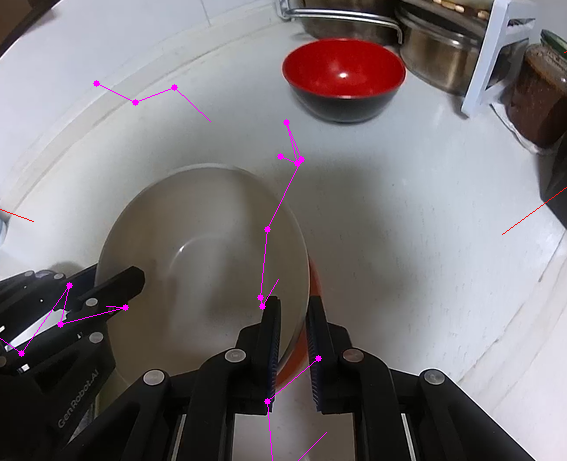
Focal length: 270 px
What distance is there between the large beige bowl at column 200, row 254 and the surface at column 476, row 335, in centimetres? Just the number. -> 21.5
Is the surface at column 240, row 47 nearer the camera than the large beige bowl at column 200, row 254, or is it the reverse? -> large beige bowl at column 200, row 254
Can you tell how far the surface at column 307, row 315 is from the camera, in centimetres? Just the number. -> 10.4
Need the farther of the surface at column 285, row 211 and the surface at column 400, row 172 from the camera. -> surface at column 400, row 172
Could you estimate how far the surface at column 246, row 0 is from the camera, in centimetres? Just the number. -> 35.3
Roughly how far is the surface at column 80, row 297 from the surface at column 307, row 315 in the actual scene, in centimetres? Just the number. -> 11.4
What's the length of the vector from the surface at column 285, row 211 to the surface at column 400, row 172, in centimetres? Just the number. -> 15.5
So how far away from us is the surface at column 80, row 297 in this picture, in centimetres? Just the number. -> 10.6
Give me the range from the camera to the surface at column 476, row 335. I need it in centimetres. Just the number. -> 15.9
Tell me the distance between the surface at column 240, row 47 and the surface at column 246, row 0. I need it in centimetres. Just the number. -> 10.7
